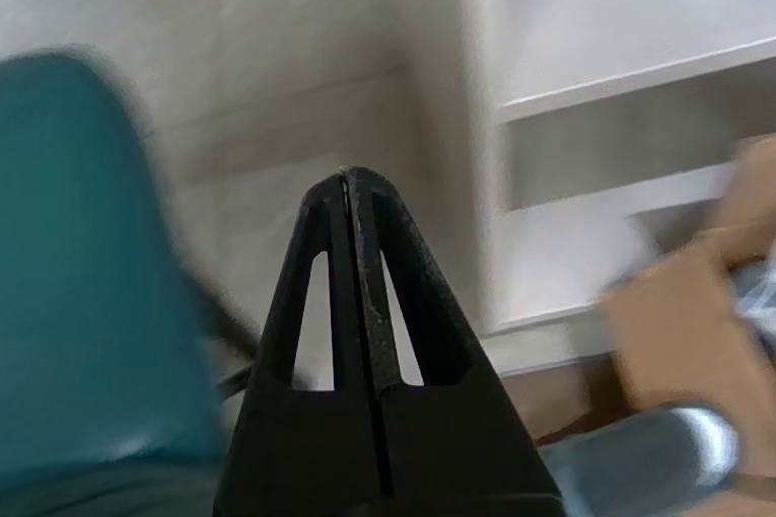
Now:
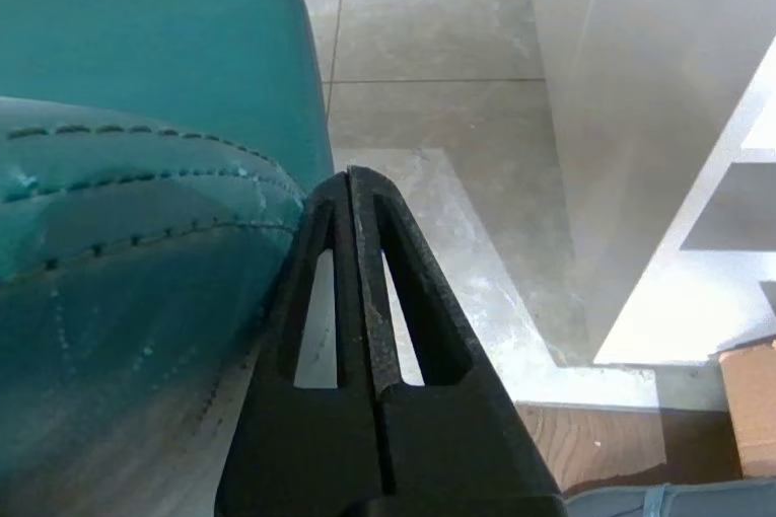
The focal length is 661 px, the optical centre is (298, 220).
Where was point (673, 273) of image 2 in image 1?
[542, 228]
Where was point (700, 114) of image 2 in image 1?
[470, 80]
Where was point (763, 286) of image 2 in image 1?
[636, 218]
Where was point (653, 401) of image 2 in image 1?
[568, 354]
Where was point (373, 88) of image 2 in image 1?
[260, 110]
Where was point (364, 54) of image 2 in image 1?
[247, 78]
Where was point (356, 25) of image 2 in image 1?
[235, 52]
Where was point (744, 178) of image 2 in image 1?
[604, 117]
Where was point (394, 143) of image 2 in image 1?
[287, 158]
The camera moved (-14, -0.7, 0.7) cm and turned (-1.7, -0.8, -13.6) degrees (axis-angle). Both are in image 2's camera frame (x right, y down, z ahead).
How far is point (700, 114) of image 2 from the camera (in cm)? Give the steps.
Same point in image 1: (470, 80)
Lens distortion: small
Without the rotation = (470, 80) rotated by (1.7, 0.8, 13.6) degrees = (512, 105)
Parallax in x = 512 - 700 = -188 px
Pixels from centre = 512 - 298 = 214 px
Depth = (focal length * move right - pixels from centre * move ahead) / parallax = (661 * (-14) - 214 * 0.7) / (-188) = (-9254 - 149.8) / (-188) = -9403.8 / (-188) = 50.0 cm
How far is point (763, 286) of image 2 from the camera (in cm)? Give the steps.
Same point in image 1: (636, 218)
Lens distortion: small
Without the rotation = (636, 218) rotated by (1.7, 0.8, 13.6) degrees = (640, 280)
Parallax in x = 640 - 763 = -123 px
Pixels from centre = 640 - 298 = 342 px
Depth = (focal length * move right - pixels from centre * move ahead) / parallax = (661 * (-14) - 342 * 0.7) / (-123) = (-9254 - 239.4) / (-123) = -9493.4 / (-123) = 77.2 cm
